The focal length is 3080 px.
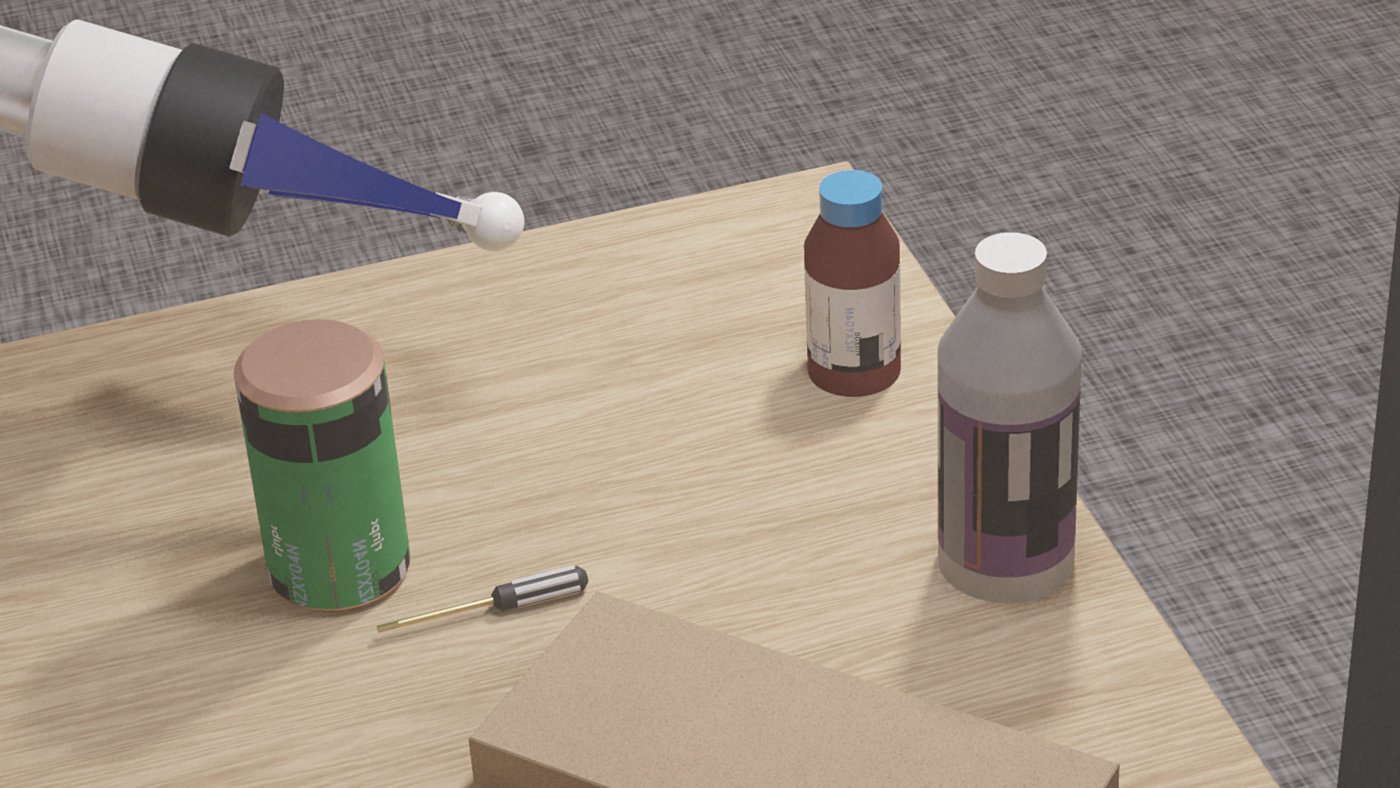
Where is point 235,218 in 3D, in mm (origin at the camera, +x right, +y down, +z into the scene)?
(-217, -82, 1438)

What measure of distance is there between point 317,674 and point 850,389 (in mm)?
310

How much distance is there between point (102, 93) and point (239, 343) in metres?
0.202

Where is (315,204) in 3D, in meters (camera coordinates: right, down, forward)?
(-0.355, -0.175, 2.844)

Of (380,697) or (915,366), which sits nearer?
(380,697)

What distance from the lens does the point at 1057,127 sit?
2890 mm

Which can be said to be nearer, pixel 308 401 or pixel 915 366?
pixel 308 401

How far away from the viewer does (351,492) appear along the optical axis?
1360mm

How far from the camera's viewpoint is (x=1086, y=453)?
8.176 ft

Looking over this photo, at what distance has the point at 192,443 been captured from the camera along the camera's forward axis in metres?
1.508

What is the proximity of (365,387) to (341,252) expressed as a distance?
4.777 ft

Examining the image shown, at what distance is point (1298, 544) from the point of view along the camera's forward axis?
2388mm

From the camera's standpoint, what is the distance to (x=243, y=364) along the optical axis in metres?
1.350

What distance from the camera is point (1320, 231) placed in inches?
107.53

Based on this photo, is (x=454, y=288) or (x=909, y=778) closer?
(x=909, y=778)

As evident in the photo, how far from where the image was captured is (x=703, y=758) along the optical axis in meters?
1.274

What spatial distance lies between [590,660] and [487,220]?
0.223 m

